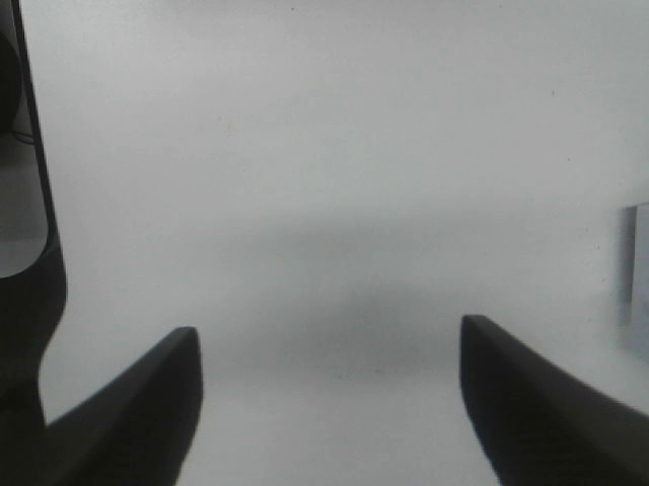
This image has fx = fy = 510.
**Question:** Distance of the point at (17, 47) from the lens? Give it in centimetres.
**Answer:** 24.3 centimetres

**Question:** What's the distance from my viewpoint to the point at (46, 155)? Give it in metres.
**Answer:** 0.255 metres

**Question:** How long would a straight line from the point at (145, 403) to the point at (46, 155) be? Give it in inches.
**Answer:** 8.1 inches

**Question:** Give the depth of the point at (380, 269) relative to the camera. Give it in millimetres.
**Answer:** 286 millimetres

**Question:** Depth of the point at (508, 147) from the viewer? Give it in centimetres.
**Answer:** 27.9 centimetres

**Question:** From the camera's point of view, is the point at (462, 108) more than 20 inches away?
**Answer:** no

